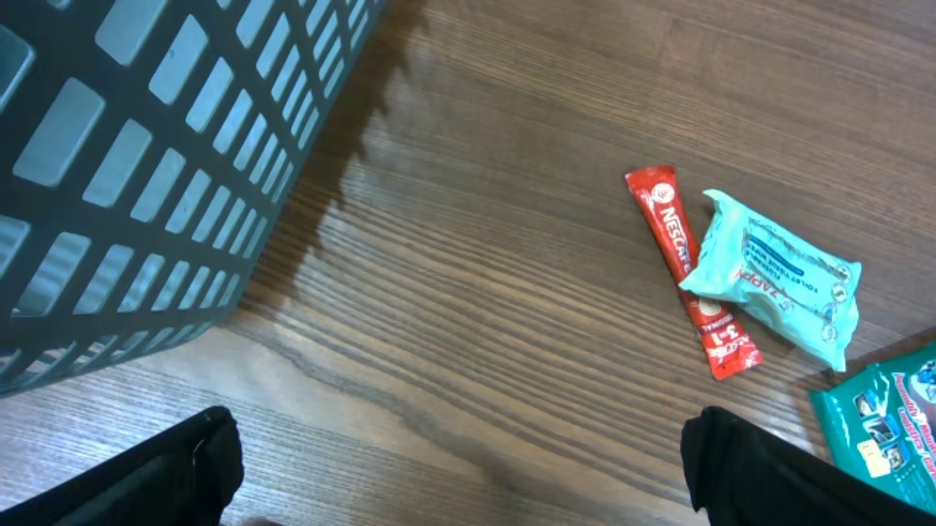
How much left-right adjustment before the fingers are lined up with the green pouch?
27.0 cm right
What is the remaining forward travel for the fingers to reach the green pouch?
16.8 cm
